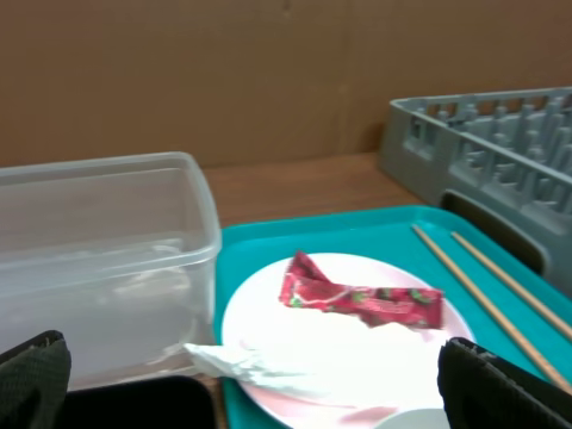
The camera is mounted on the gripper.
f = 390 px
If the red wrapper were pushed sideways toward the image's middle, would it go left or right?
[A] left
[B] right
[A]
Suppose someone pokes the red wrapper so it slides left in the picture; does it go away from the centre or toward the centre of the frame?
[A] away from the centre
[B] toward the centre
[B]
